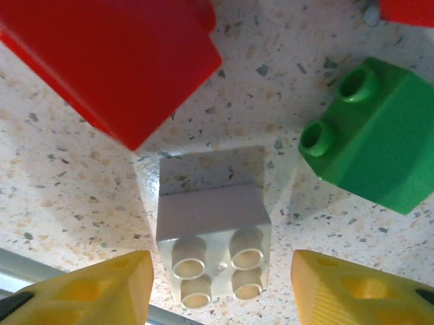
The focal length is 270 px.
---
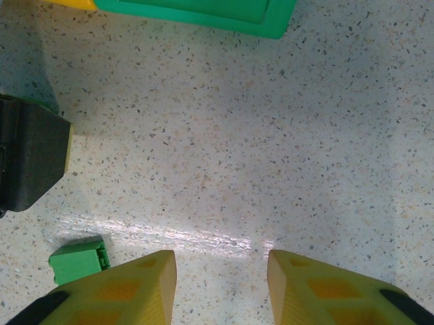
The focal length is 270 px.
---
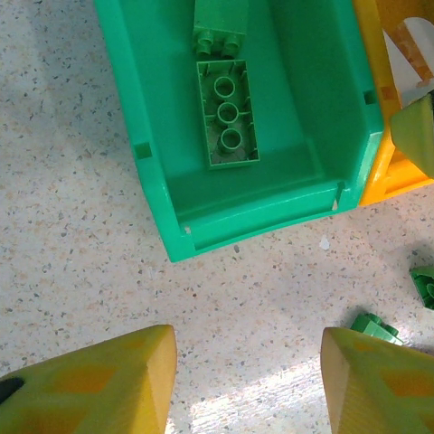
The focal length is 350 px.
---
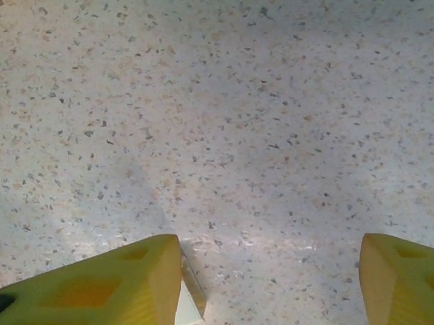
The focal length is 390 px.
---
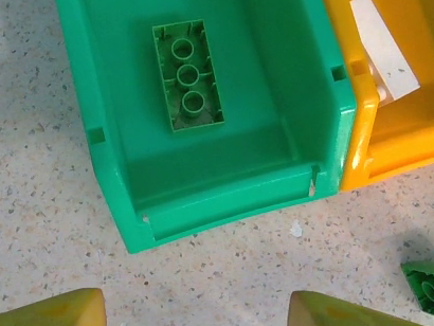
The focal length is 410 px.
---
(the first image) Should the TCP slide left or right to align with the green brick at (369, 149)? right
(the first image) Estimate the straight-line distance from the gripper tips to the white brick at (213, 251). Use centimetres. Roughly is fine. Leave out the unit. 2
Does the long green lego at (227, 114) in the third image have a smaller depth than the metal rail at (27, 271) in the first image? No.
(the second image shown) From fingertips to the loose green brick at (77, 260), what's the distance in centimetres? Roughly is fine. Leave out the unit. 17
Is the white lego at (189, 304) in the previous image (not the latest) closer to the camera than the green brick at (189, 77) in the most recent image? Yes.
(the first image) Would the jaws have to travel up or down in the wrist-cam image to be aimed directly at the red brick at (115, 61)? up
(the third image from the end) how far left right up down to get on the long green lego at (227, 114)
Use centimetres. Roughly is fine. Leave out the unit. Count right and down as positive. (-1, -3)
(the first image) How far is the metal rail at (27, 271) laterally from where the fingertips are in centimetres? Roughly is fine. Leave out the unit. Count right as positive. -7
